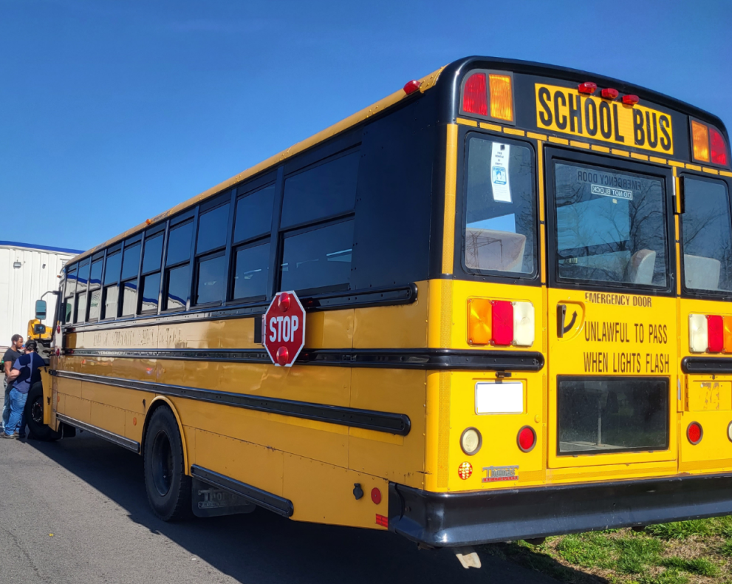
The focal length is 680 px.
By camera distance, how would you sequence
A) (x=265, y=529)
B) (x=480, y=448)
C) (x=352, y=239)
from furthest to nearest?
(x=265, y=529)
(x=352, y=239)
(x=480, y=448)

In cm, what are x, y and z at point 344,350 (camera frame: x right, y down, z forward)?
(-12, 33, 385)

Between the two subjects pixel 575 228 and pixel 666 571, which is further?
pixel 666 571

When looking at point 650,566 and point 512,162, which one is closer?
point 512,162

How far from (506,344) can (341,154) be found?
159cm

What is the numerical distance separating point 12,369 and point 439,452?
976 cm

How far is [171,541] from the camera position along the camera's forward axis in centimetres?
550

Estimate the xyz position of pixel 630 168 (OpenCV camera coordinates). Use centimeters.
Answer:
(154, -72, 396)

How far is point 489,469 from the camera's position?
331 cm

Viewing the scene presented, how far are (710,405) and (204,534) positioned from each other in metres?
4.05

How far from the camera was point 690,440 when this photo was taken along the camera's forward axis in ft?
13.0

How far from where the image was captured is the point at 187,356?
5.85 metres

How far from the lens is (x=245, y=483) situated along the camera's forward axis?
15.8 feet

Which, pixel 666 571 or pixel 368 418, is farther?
pixel 666 571

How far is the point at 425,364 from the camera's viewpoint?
3.25 meters

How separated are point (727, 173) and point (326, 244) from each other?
8.58 feet

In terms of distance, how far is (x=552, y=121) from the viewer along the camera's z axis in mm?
3715

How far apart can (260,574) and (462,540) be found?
209 cm

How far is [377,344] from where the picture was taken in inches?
141

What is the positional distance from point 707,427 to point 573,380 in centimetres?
107

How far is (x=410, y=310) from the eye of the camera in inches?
134

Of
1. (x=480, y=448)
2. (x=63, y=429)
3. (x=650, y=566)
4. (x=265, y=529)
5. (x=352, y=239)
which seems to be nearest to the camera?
(x=480, y=448)

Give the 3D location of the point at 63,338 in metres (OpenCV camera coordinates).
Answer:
(-4.38, 0.67, 9.92)
